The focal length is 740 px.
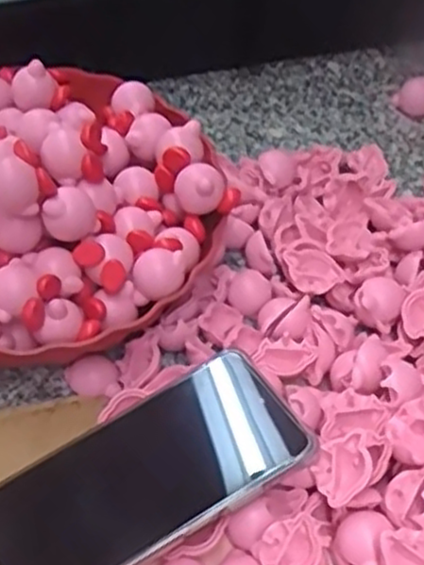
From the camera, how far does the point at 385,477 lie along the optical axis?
353 millimetres

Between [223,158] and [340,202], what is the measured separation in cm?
9.1

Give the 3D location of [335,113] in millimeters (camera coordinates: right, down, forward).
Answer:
(92, -125, 603)

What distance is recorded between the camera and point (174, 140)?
455mm

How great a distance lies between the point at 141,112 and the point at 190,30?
0.432 feet

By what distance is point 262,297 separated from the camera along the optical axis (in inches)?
17.88

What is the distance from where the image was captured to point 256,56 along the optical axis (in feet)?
2.054

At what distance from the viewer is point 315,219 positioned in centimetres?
49.4

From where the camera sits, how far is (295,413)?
384 mm

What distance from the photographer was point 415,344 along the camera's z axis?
0.438m

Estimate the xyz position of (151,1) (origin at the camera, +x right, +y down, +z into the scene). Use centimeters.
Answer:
(-4.3, -19.0, 54.0)

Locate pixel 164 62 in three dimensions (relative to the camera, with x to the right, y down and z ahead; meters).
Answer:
(-0.039, -0.168, 0.605)

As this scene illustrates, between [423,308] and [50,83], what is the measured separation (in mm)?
266

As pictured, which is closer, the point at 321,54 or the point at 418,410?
the point at 418,410

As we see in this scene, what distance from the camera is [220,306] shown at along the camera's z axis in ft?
1.477

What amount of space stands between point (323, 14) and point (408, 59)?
0.084 m

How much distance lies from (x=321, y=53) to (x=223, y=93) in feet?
0.322

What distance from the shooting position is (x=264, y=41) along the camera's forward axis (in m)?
0.617

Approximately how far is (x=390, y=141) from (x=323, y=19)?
11.6cm
